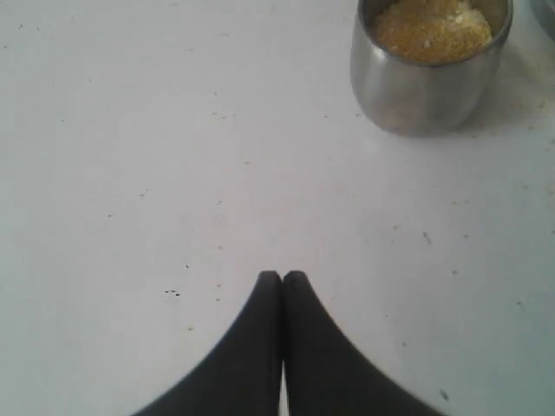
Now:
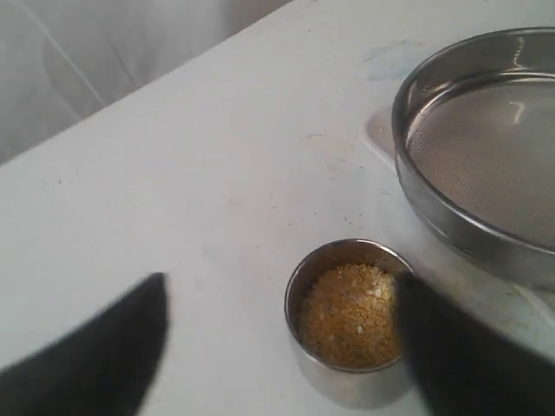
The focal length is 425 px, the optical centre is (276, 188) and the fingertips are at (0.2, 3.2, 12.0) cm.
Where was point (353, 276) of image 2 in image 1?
[437, 2]
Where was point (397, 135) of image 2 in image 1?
out of view
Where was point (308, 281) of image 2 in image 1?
[386, 1]
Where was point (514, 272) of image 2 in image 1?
out of view
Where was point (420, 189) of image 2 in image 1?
out of view
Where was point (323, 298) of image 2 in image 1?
[397, 16]
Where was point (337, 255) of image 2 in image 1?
out of view
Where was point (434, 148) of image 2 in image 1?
out of view
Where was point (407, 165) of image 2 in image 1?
out of view
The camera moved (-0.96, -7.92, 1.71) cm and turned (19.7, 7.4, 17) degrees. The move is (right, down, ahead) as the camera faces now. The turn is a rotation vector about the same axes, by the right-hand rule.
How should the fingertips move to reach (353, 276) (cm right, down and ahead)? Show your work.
In image 1: (437, 2)
Lens distortion: small
With the camera's turn undone = (437, 2) rotated by (-19.7, -7.4, -17) degrees = (332, 134)
Disparity in y = 134 - 276 = -142 px
Pixels from centre = 134 - 188 = -54 px
Depth = (focal length × move down - pixels from centre × move ahead) / disparity = (425 × (-7.92) - (-54) × 1.71) / (-142) = (-3366 - (-92.34)) / (-142) = -3273.66 / (-142) = 23.1 cm
Right of the camera = (x - centre x) × depth / focal length = (353 - 276) × 23.1 / 425 = 4.2 cm
Down from the camera = (y - centre y) × depth / focal length = (276 - 188) × 23.1 / 425 = 4.8 cm
From the fingertips = (right, down, depth) - fingertips = (4.2, 4.8, 23.1) - (0.2, 3.2, 12.0) = (4.0, 1.6, 11.1) cm
Would the fingertips close on that exact spot? no
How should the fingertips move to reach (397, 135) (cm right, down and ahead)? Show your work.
In image 1: out of view, so can't triangulate
Depth by eye ≈ 27.8 cm
Right of the camera = (x - centre x) × depth / focal length = (397 - 276) × 27.8 / 425 = 7.9 cm
Down from the camera = (y - centre y) × depth / focal length = (135 - 188) × 27.8 / 425 = -3.5 cm
From the fingertips = (right, down, depth) - fingertips = (7.9, -3.5, 27.8) - (0.2, 3.2, 12.0) = (7.7, -6.7, 15.8) cm
Would the fingertips close on that exact spot? no
